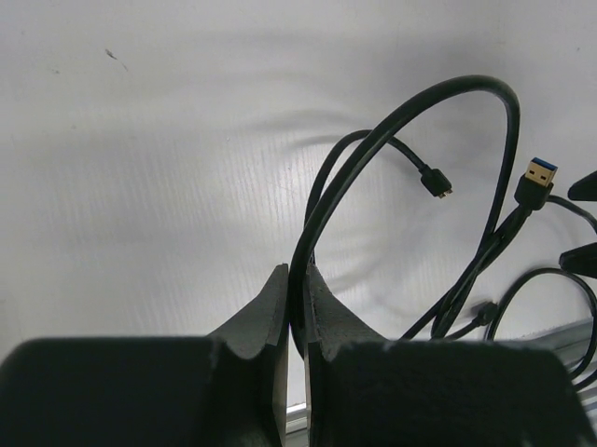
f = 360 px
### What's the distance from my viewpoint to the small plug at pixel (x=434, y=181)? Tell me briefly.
From the lens, the small plug at pixel (x=434, y=181) is about 0.276 metres away.

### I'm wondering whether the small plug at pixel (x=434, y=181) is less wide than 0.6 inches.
No

